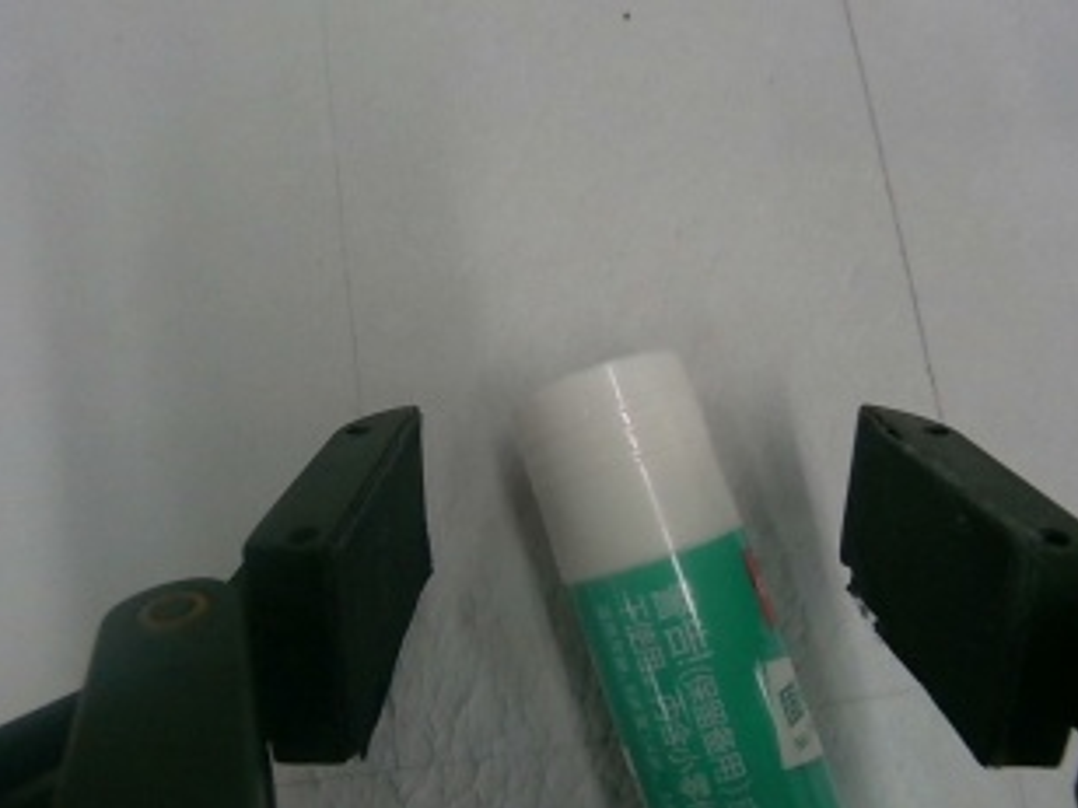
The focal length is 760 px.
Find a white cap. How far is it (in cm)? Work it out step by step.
Location: (614, 435)
Opposite edges: (590, 368), (653, 557)
Span in the image = √((653 − 590)² + (557 − 368)²) = 199 px
Real span ≈ 2.5 cm
Distance = focal length × real span ÷ span in the image = 760 × 2.5 ÷ 199 = 9.5 cm
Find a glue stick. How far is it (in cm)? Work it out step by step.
Location: (712, 718)
Opposite edges: (594, 647), (758, 587)
Span in the image = √((758 − 594)² + (647 − 587)²) = 175 px
Real span ≈ 2.2 cm
Distance = focal length × real span ÷ span in the image = 760 × 2.2 ÷ 175 = 9.6 cm
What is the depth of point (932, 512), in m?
0.080
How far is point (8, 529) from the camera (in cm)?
11.7
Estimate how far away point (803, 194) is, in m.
0.129
